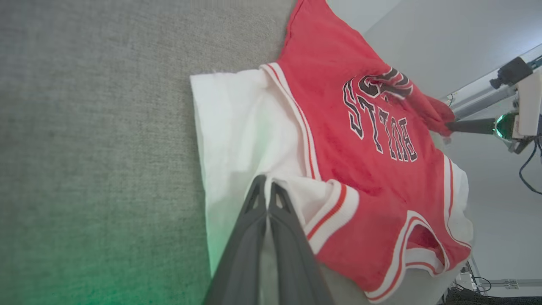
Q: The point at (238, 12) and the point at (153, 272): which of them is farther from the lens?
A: The point at (238, 12) is the more distant one.
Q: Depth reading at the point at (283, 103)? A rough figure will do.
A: Depth: 0.15m.
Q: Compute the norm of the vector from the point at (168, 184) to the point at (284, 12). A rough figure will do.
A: My estimate is 0.21m.
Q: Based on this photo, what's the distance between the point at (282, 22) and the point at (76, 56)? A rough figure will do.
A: Somewhere around 0.17m.
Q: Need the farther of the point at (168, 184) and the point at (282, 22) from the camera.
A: Looks like the point at (282, 22).
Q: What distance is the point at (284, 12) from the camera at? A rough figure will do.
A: I'd estimate 0.22m.
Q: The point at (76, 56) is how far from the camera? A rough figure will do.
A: The camera is 0.10m from the point at (76, 56).
